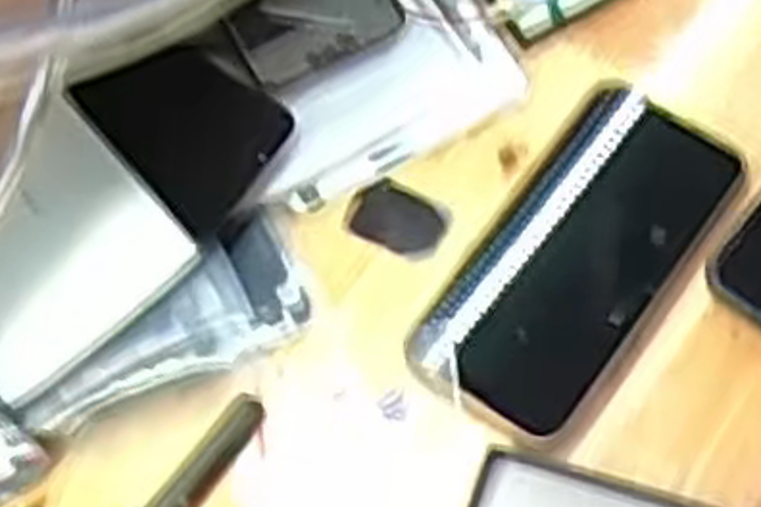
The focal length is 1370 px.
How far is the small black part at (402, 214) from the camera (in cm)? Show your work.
Edge pixels: (353, 198), (439, 245)
Real size: about 4.3 cm
Size in the image = sqrt((439 - 353)^2 + (245 - 198)^2) = 98 px
Depth = focal length * real size / size in the image = 1370 * 4.3 / 98 = 60.1 cm
